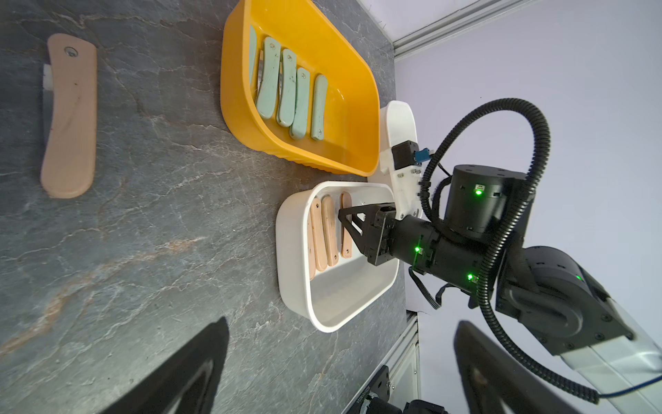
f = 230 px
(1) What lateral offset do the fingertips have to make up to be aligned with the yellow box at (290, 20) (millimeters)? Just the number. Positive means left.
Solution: 50
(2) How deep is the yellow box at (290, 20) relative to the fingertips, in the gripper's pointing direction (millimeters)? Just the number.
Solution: 270
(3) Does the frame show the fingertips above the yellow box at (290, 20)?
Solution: no
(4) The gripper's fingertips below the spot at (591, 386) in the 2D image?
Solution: no
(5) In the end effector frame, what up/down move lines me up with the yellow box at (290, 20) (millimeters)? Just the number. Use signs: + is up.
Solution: 144
